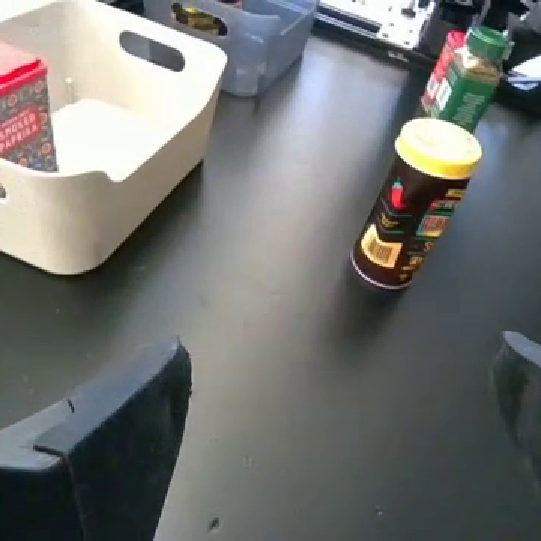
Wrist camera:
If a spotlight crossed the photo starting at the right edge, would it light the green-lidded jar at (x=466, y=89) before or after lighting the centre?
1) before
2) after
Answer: 1
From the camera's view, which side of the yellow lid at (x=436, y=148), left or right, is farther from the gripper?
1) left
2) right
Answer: 2
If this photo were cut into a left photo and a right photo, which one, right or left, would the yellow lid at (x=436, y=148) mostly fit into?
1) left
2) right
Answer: 2
